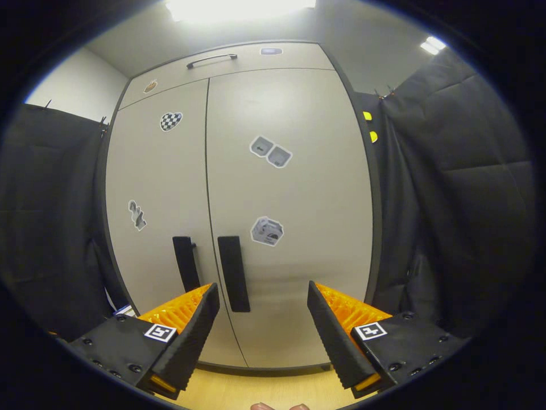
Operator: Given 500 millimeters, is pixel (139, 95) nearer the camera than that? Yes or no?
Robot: Yes.
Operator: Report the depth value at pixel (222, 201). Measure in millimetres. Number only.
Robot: 258
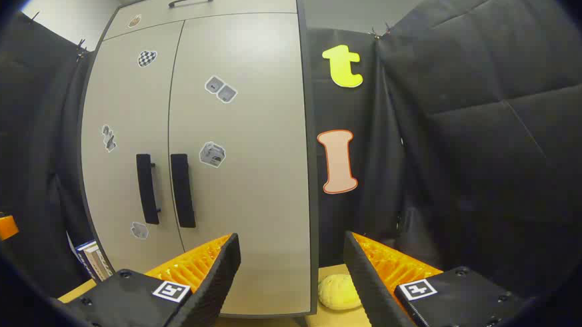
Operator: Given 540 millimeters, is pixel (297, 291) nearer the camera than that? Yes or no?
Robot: Yes.
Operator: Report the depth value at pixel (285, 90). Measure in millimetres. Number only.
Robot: 346
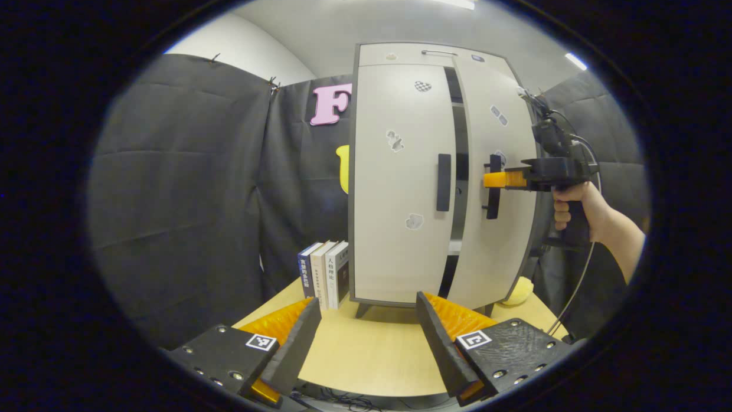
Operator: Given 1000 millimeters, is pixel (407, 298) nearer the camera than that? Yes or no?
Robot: Yes.
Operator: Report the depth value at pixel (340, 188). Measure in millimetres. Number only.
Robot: 1019
